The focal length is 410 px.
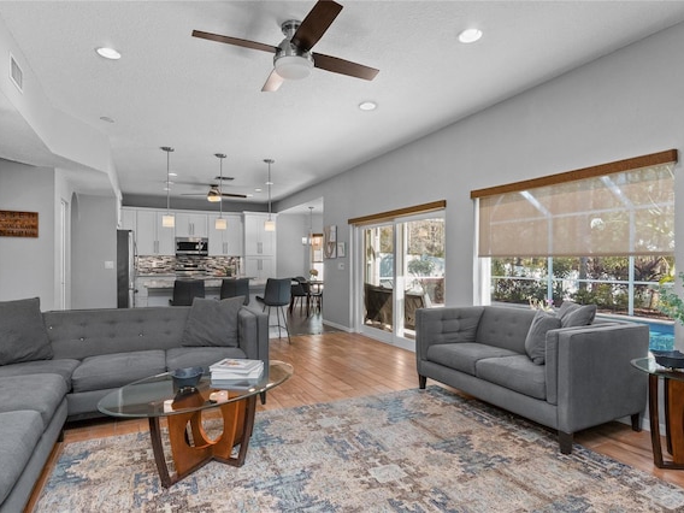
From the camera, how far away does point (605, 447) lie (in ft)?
8.92

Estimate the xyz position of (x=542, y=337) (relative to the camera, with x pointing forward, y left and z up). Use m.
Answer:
(3.10, -1.50, -0.61)

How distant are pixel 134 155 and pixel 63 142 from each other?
6.25 ft

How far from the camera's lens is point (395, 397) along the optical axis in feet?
12.1

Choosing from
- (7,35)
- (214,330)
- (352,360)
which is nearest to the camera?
(7,35)

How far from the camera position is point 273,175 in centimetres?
762

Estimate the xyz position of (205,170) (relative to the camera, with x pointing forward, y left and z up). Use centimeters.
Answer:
(724, 241, 151)

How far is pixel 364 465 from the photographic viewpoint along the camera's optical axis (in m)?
2.46

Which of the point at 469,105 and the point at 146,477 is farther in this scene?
the point at 469,105

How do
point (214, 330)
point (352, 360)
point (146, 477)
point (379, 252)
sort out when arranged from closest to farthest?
point (146, 477)
point (214, 330)
point (352, 360)
point (379, 252)

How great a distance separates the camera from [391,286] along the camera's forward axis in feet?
20.4

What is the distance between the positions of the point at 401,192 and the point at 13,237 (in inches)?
183

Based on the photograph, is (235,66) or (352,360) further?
(352,360)

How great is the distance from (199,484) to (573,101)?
153 inches

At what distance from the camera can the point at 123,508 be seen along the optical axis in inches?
79.4

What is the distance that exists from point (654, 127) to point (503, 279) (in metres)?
1.91

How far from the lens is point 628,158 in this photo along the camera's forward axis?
3.06 m

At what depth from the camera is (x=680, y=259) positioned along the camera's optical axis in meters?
2.79

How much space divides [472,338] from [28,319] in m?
3.78

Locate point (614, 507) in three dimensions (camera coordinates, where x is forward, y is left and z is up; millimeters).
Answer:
(2037, -1346, -1239)

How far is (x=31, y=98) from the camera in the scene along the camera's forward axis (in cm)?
343

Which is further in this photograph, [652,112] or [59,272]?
[59,272]

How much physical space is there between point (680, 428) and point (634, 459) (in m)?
0.33
